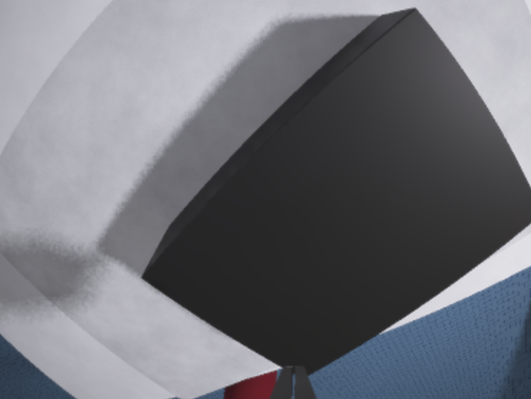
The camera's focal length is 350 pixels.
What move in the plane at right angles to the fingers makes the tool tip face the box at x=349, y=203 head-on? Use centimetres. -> 2.9 centimeters to the right, 4.0 centimeters up
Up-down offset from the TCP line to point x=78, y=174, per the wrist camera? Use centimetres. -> 3.9 centimeters up
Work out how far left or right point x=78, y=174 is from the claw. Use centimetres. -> 17.8 centimeters to the left
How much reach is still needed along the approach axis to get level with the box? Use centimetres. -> Roughly 7.8 centimeters
